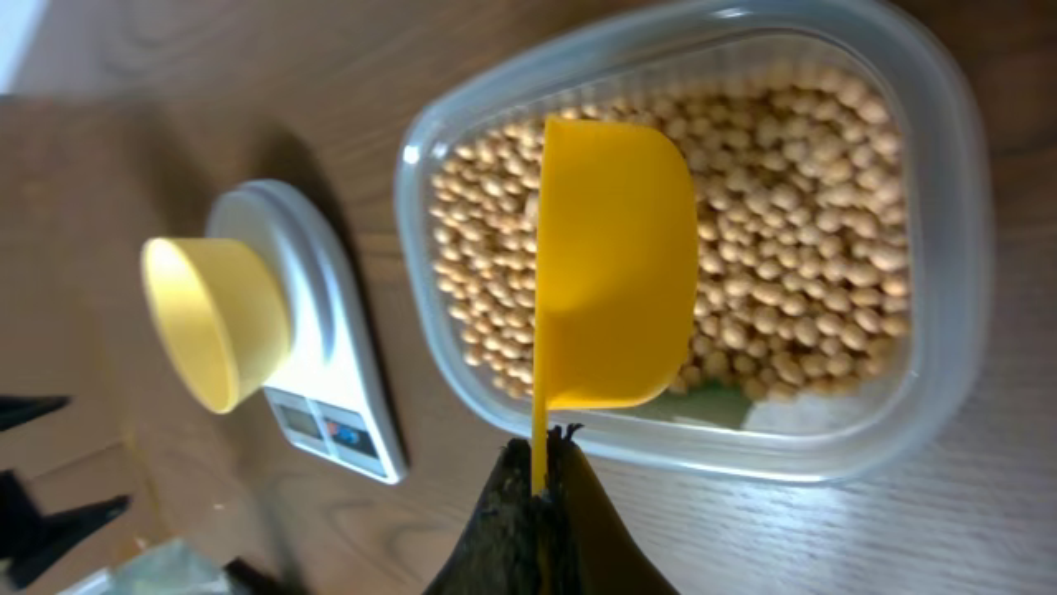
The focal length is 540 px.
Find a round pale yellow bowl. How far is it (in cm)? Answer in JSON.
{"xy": [215, 296], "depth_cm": 30.5}
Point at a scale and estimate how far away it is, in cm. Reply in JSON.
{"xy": [324, 394], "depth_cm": 38.7}
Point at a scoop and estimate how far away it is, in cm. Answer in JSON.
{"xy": [618, 212], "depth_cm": 9.8}
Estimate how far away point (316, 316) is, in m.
0.33
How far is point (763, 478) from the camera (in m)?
0.13
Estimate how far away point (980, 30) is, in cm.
13.9
